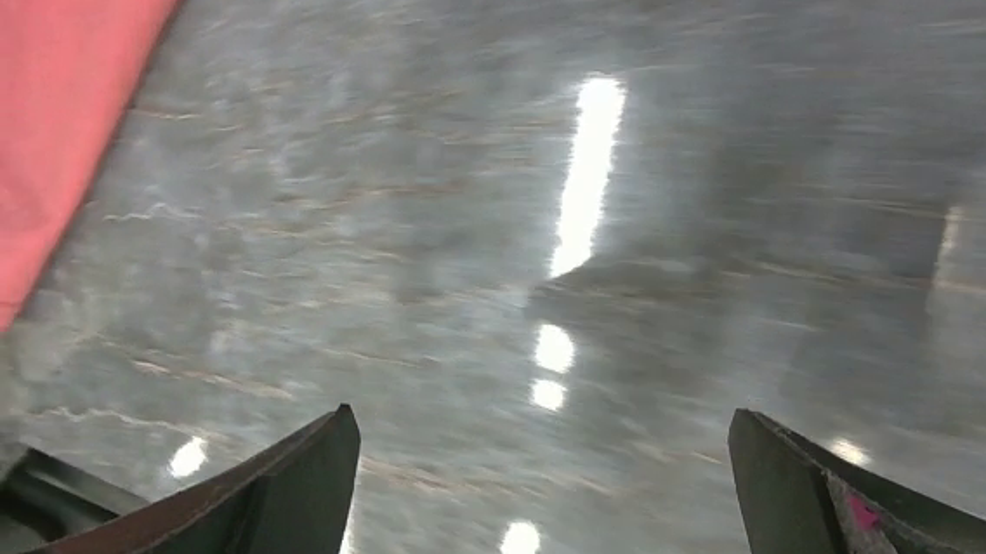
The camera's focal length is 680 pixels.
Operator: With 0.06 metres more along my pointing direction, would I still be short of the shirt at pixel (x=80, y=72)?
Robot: Yep.
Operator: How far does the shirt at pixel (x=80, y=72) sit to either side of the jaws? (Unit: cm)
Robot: 15.1 centimetres to the left.
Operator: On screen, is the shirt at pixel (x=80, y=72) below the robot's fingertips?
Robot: Nope.
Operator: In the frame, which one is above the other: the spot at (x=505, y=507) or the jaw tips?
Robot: The jaw tips.
